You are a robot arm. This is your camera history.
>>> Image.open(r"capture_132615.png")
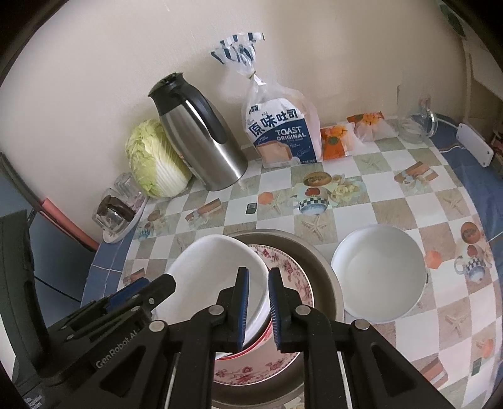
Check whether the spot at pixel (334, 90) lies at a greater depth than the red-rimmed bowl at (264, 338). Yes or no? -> yes
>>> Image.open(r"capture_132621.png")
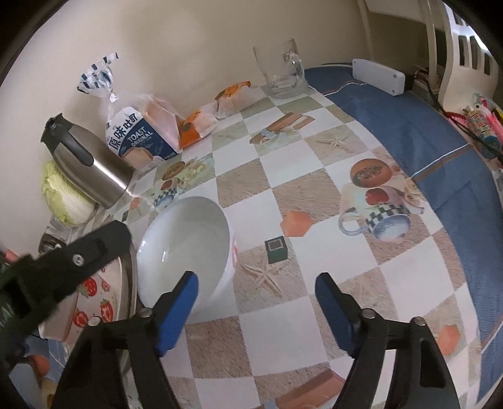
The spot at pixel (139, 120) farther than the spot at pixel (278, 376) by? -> 13.2 centimetres
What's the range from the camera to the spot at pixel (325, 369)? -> 11.6 centimetres
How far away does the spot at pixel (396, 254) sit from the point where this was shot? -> 13.7 centimetres
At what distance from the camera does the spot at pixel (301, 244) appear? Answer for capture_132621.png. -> 17.7 centimetres
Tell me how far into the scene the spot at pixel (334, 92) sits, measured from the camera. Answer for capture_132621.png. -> 27.6 centimetres
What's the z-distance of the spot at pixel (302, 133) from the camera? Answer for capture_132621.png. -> 24.9 centimetres
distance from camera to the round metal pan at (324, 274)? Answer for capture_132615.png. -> 19.5 centimetres
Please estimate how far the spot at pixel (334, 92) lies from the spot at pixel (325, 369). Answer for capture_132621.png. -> 40.3 centimetres
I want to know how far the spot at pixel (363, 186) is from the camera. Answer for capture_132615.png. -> 29.6 centimetres
